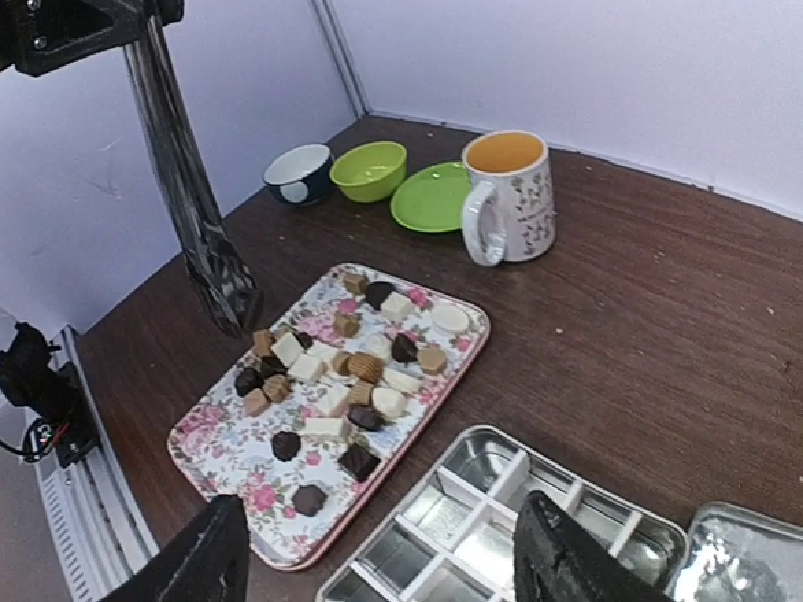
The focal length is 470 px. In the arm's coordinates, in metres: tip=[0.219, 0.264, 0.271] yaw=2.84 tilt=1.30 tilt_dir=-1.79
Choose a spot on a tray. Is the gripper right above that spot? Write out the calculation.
Tray: at (219, 447)
Where the gripper would land: below the picture
Gap right in the picture ≈ -0.238 m
Gap up in the picture ≈ 0.177 m
Picture right, in the arm's axes = (cos(yaw), sin(yaw)) = (cos(2.84), sin(2.84)) = (-0.955, 0.297)
Picture up, in the arm's axes = (-sin(yaw), cos(yaw)) = (-0.297, -0.955)
Move = gap right * picture right + gap up * picture up = -0.238 * (-0.955, 0.297) + 0.177 * (-0.297, -0.955) = (0.175, -0.240) m
Target = tip + move = (0.219, 0.264) + (0.175, -0.240) = (0.394, 0.024) m
Length of the move = sqrt(0.175^2 + (-0.240)^2) = 0.297 m
Lined up (within 0.02 m)? 0.297 >= 0.02, so no
